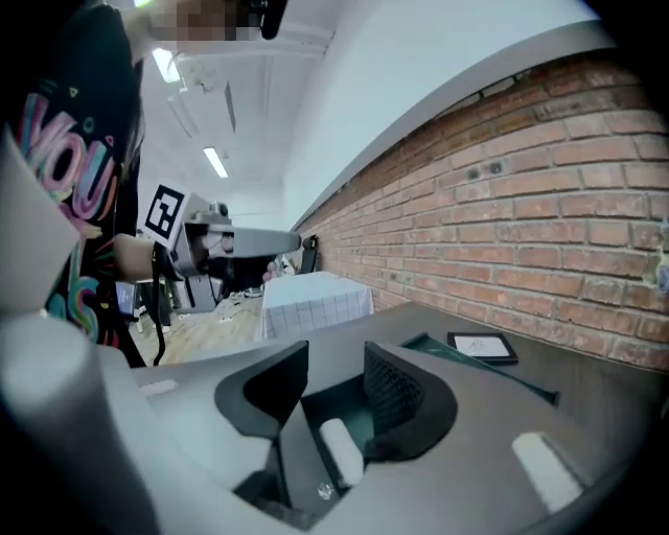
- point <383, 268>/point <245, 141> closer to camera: Point <383, 268>
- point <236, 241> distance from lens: 14.7 cm
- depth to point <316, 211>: 174.1 cm
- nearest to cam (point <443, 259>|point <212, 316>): Point <443, 259>
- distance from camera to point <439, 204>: 46.1 cm
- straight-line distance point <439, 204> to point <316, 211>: 146.4 cm
